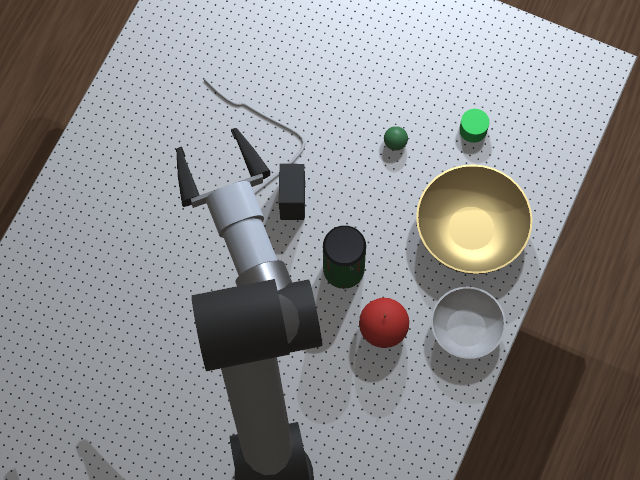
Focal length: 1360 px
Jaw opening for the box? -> Around 0.04m.
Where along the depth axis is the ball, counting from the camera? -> Around 2.20m.
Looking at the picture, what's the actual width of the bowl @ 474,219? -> Around 0.18m.
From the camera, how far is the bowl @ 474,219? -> Around 2.19m.
